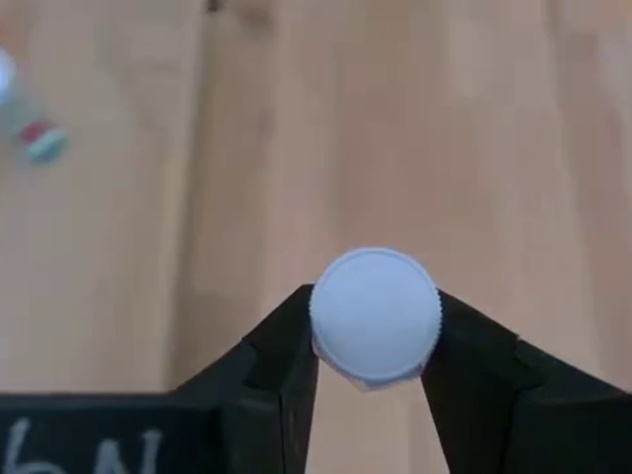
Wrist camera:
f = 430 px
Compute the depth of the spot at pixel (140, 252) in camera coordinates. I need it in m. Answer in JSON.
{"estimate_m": 0.225}
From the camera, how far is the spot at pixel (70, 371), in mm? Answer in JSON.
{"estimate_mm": 205}
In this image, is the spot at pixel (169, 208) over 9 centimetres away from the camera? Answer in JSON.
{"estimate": true}
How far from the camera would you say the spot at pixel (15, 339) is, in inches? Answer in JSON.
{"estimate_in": 8.1}
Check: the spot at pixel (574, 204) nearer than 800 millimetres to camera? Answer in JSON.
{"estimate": true}
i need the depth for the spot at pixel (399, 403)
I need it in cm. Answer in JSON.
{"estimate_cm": 26.5}
